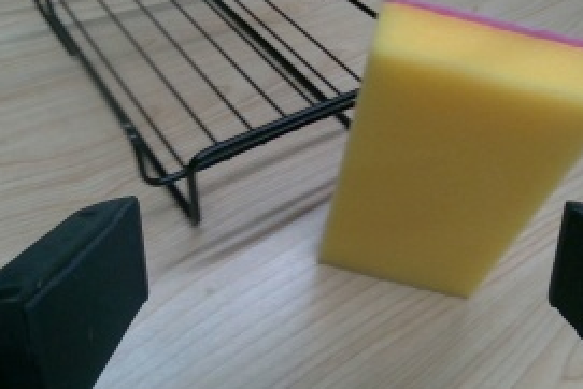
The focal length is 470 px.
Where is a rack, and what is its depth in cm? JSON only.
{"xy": [211, 69], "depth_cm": 28.5}
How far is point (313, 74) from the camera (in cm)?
29.5
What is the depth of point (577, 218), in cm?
8.7
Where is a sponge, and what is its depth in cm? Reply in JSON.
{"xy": [487, 106], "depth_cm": 13.1}
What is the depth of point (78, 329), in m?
0.07
